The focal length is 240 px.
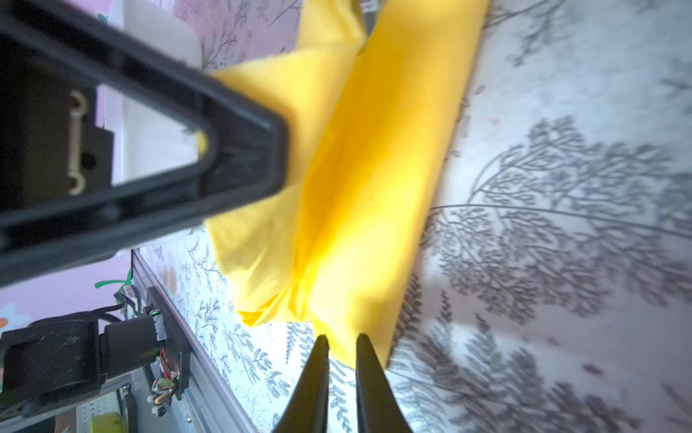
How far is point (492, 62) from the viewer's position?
0.269ft

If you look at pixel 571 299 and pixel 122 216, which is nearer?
pixel 122 216

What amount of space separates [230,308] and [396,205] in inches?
7.63

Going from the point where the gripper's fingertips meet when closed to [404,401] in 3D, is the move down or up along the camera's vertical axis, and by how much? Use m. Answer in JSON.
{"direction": "down", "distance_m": 0.027}

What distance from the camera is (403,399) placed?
4.16 inches

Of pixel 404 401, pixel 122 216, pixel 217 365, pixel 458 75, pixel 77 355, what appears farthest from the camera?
pixel 77 355

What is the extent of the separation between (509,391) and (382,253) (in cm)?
5.9

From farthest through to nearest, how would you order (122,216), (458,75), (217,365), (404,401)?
(217,365)
(404,401)
(458,75)
(122,216)

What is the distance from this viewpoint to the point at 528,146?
0.249ft

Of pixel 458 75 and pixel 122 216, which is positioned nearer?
pixel 122 216

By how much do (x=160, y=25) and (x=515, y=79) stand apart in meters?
0.287

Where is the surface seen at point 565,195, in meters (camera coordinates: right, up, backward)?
(0.065, 0.004, -0.070)

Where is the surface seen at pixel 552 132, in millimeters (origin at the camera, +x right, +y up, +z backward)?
(63, 22, -72)

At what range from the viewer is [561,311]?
0.071 meters

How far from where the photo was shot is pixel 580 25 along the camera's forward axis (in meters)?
0.068

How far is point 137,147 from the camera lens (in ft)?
0.712

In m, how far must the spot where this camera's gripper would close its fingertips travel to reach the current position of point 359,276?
0.028

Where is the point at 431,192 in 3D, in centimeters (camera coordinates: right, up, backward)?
(3.5, 0.7, -9.4)

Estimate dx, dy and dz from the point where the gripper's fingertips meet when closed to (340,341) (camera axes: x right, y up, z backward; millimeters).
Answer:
(0, -6, -19)

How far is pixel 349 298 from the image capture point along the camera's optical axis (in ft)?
0.363

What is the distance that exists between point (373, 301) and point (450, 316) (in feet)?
0.098

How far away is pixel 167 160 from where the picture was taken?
0.239 metres

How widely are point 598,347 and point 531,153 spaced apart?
54 millimetres

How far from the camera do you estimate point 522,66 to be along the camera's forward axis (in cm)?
7.7

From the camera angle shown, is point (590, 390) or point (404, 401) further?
point (404, 401)

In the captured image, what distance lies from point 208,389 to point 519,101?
0.339m

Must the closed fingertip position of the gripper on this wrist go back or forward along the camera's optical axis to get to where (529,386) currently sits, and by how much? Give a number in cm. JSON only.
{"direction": "back", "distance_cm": 1.8}
